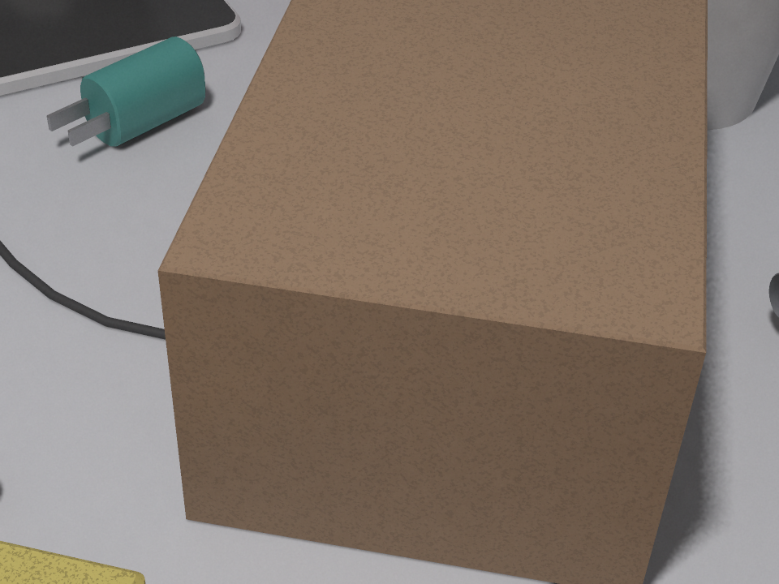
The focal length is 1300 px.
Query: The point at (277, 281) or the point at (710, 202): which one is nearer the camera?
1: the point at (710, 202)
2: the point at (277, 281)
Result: 2: the point at (277, 281)
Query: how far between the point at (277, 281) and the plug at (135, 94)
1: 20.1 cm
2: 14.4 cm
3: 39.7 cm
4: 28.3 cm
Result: 1: 20.1 cm
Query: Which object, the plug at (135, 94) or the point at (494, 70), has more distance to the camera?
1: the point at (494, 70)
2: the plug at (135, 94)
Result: 2: the plug at (135, 94)
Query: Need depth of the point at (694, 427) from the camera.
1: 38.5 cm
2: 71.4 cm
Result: 1: 38.5 cm
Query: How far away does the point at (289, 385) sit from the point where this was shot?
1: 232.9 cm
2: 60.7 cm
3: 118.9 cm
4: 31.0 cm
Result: 4: 31.0 cm
